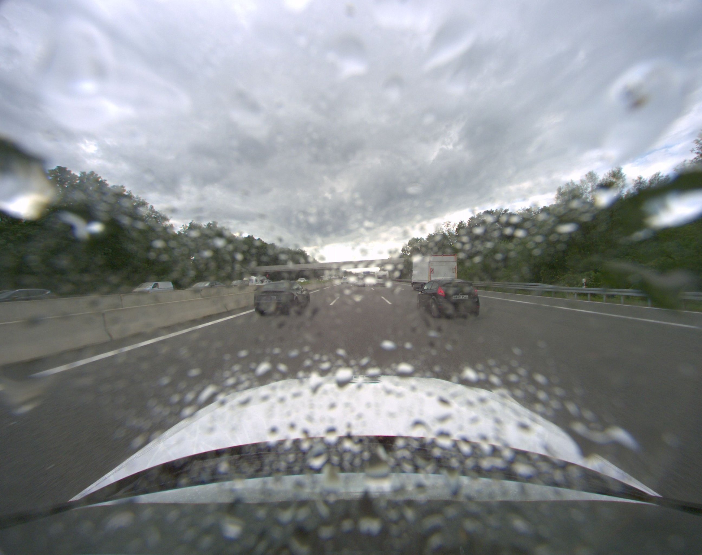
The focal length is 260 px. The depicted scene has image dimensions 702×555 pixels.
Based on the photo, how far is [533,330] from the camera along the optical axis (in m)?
7.02

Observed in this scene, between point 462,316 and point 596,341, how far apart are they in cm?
315

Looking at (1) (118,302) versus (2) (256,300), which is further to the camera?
(1) (118,302)

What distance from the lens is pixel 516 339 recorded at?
6067 millimetres

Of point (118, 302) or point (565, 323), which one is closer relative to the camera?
point (565, 323)

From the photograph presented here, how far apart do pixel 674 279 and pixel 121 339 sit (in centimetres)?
2402

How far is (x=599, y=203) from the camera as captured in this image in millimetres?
19744

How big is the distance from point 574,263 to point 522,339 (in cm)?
1951

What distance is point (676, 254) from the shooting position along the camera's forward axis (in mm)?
14176

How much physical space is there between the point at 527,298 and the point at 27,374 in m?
20.6

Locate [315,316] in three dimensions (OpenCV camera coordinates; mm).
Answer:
(-1602, 1585, 10528)

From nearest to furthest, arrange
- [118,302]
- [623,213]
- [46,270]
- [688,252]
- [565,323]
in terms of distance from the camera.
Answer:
1. [565,323]
2. [118,302]
3. [688,252]
4. [623,213]
5. [46,270]

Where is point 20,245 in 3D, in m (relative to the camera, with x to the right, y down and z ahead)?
(-44.51, -3.92, 34.90)

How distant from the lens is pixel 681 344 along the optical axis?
552cm

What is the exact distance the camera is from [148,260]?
201ft

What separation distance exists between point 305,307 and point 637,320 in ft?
42.1

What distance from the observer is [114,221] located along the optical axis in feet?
155

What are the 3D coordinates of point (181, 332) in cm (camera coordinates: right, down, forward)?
(-510, 163, 769)

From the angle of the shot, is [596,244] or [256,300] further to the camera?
[596,244]

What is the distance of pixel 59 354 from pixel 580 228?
3040 cm

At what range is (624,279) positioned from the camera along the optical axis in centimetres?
1673

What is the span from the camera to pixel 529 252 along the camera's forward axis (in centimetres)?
2458

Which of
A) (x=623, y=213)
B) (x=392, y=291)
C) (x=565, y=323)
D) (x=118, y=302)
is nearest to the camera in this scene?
(x=565, y=323)
